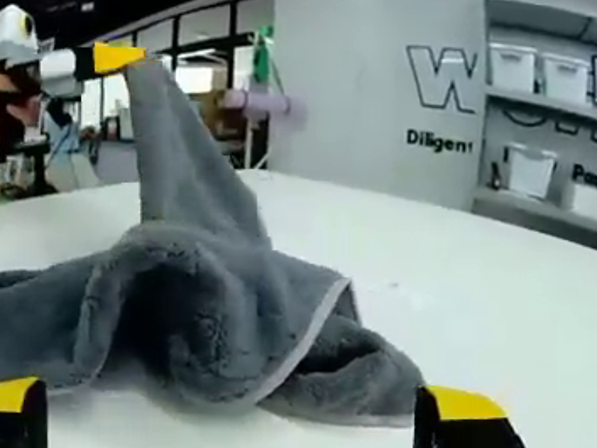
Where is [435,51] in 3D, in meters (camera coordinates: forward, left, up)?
(2.291, -1.065, 1.235)

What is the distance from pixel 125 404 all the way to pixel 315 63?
2.84 metres

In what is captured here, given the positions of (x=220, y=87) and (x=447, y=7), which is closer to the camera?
(x=447, y=7)

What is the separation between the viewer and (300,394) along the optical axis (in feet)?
0.65

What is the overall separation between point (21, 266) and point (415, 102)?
262.5 centimetres

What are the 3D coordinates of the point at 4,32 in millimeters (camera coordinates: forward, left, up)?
(205, 251, 178)

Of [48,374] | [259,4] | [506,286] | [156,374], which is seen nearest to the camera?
[48,374]

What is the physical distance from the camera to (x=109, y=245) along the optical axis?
0.43 meters

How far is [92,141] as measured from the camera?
2.44 m

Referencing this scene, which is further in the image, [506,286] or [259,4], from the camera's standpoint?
[259,4]

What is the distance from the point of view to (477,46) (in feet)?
6.96

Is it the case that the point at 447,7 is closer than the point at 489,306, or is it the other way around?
the point at 489,306

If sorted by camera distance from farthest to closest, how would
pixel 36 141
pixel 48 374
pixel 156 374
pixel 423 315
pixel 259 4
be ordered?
1. pixel 259 4
2. pixel 36 141
3. pixel 423 315
4. pixel 156 374
5. pixel 48 374

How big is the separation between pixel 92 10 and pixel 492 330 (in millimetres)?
883

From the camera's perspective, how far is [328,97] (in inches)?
105.63

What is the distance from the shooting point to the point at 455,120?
2341mm

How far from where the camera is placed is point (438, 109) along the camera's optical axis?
7.832 ft

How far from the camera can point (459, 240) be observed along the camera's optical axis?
63.2cm

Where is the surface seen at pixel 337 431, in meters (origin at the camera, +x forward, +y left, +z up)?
(0.193, -0.030, -0.126)

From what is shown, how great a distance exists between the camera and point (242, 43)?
3648mm

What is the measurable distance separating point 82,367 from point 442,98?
268.2 centimetres

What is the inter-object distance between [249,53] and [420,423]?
13.378ft

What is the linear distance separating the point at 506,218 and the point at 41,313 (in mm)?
2592
